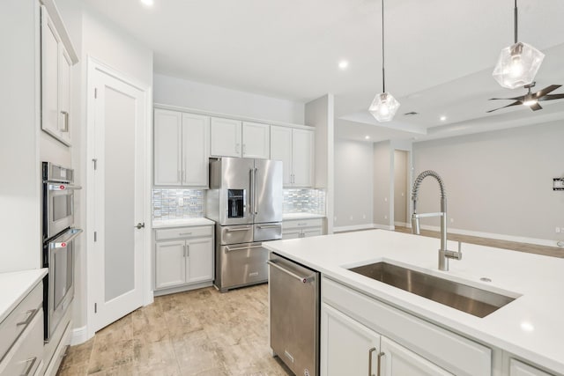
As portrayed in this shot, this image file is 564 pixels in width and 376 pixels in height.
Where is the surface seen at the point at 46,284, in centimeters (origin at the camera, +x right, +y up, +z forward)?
(-134, -55, 152)

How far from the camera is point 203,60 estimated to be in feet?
11.1

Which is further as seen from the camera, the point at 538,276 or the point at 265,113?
the point at 265,113

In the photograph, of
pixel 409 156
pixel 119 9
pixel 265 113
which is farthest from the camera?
pixel 409 156

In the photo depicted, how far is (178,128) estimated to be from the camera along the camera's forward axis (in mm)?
3562

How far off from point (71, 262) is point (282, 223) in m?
2.61

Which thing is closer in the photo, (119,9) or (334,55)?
(119,9)

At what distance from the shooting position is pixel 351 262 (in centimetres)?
156

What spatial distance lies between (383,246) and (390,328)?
869mm

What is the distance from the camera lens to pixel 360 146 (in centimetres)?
852

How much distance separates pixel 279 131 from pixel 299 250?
2878 mm

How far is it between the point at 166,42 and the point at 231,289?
313 centimetres

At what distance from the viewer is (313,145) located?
474 cm

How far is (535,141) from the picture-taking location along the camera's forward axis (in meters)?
6.19

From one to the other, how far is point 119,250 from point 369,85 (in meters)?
4.09

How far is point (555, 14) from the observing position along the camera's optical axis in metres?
2.45

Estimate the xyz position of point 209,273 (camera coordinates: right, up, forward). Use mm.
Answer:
(-987, -1160, 3613)

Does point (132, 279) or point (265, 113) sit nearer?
point (132, 279)

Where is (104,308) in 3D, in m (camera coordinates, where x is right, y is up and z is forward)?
(-1.70, -1.16, 2.55)

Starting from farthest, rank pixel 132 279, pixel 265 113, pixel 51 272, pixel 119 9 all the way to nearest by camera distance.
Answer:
pixel 265 113 > pixel 132 279 > pixel 119 9 > pixel 51 272

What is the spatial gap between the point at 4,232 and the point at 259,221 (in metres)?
2.63

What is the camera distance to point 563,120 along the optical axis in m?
5.79

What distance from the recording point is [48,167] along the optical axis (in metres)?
1.54
